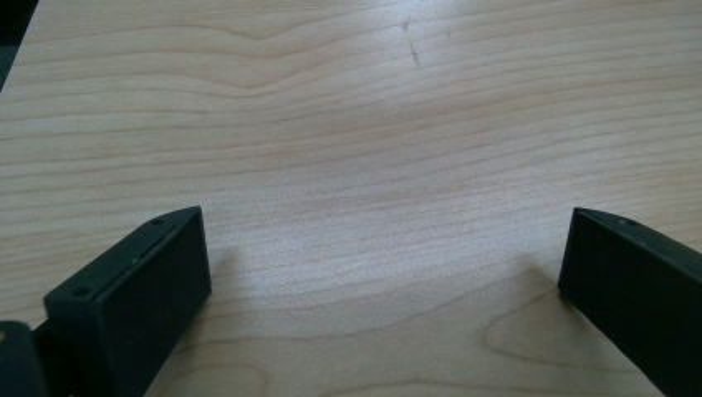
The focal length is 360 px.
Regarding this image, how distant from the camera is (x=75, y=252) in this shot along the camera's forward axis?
102 millimetres

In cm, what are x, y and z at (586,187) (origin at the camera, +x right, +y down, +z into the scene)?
(7.3, -0.3, 11.0)

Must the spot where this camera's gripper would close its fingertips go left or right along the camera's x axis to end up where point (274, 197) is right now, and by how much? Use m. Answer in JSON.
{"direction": "left", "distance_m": 0.033}

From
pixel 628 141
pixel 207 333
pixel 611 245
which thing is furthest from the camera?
pixel 628 141

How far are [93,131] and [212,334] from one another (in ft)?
0.270

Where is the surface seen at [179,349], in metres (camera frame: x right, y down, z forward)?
(-0.043, 0.038, 0.090)

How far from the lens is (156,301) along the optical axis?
6.5cm

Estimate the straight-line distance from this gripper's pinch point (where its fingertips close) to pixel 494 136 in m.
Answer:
0.047

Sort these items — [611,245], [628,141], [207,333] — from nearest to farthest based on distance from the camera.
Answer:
[611,245], [207,333], [628,141]

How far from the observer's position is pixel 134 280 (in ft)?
0.197

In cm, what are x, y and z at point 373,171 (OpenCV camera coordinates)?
(0.7, -0.9, 11.3)

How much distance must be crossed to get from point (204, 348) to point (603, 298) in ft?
0.303

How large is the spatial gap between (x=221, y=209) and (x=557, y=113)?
0.378 ft

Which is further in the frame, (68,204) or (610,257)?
(68,204)

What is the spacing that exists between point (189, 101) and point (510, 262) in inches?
4.58

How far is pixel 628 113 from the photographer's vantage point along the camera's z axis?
0.122m

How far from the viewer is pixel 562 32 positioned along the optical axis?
5.52 inches

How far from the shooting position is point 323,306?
0.095 meters

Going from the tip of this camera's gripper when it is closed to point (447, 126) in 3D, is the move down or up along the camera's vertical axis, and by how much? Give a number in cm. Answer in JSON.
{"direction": "up", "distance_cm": 3.2}

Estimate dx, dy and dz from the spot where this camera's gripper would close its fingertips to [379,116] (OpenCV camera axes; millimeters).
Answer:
(0, -35, 9)

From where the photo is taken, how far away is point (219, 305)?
0.312 feet

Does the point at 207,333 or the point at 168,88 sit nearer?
the point at 207,333

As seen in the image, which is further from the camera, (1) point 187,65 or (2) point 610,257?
(1) point 187,65

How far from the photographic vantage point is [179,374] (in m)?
0.088

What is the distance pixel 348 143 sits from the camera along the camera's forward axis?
11.7 centimetres

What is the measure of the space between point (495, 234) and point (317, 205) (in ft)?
0.173

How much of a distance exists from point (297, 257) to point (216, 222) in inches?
1.05
